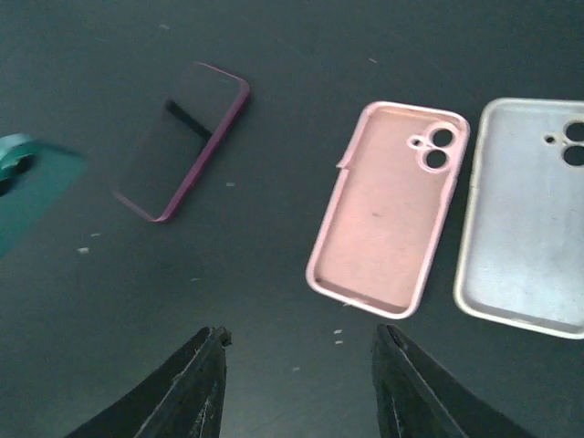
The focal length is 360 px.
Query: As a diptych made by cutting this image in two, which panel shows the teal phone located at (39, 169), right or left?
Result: left
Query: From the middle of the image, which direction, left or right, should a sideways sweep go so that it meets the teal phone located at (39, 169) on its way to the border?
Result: left
